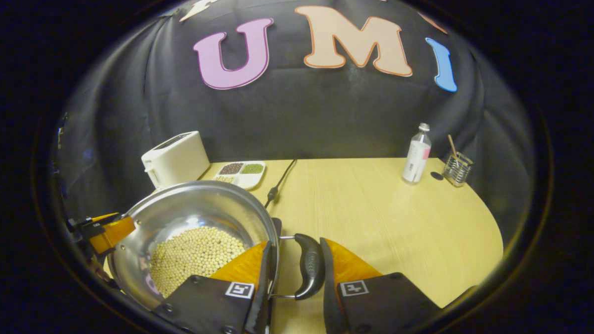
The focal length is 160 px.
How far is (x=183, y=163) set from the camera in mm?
397

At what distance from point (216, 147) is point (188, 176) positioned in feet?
0.600

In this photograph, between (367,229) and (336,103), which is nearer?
(367,229)

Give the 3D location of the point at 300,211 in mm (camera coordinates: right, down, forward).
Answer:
(9, 113, 348)

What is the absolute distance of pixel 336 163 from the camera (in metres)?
0.542

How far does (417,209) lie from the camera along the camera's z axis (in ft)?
0.994

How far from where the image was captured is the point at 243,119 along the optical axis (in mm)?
493

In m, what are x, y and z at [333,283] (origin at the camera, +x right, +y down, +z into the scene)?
(0.021, 0.074, 0.065)

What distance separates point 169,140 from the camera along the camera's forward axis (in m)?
0.416

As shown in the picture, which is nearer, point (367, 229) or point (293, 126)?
point (367, 229)

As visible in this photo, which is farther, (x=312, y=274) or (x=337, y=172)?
(x=337, y=172)

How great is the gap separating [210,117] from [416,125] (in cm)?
74.9

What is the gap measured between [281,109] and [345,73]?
0.244m

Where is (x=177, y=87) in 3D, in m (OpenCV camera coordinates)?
(-0.454, -0.356, 0.406)

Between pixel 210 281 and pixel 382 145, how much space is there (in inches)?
24.10

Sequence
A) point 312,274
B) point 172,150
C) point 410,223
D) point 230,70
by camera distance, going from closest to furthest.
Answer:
point 312,274, point 410,223, point 172,150, point 230,70

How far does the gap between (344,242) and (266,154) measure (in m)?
0.429

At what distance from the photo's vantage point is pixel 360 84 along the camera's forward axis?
405 millimetres

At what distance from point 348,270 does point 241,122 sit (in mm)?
536

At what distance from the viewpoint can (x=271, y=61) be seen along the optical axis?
1.258 feet

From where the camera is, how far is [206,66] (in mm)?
373

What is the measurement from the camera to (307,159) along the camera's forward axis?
0.578m

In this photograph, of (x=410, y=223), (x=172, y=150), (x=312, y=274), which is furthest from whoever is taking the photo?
(x=172, y=150)
